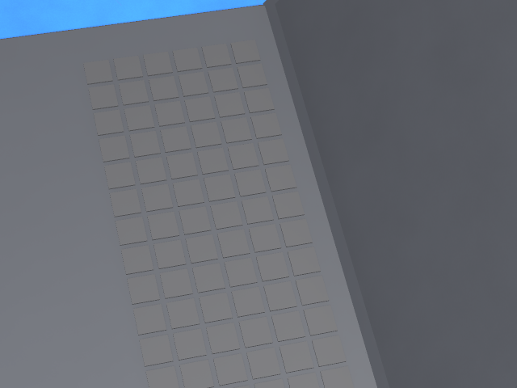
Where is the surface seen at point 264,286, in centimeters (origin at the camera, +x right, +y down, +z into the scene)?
(0.3, 5.3, 70.9)

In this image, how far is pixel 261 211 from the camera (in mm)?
733

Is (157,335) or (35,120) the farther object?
(35,120)

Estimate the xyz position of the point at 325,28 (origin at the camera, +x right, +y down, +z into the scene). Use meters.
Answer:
(0.041, -0.101, 0.755)

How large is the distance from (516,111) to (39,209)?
28.1 centimetres

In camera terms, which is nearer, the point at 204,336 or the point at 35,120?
the point at 204,336

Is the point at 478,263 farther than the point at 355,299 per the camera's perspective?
No

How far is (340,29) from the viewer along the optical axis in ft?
2.44

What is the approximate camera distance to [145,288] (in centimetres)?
70.1

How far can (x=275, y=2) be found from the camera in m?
0.80

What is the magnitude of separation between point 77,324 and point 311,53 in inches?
8.74

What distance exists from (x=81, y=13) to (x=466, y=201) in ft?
0.99

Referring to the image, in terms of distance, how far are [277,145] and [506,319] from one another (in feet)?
0.67

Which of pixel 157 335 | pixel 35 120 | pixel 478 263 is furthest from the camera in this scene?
pixel 35 120

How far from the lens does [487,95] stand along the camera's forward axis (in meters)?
0.64

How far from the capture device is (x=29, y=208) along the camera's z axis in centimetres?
72.0

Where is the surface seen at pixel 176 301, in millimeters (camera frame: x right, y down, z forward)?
(-47, 61, 699)

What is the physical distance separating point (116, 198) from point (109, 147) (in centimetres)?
3.5

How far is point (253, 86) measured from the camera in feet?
2.55

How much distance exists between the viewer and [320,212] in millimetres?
737

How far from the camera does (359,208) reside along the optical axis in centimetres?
71.2

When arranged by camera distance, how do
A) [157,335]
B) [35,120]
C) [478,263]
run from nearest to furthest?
[478,263], [157,335], [35,120]

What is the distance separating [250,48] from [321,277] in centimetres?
16.6
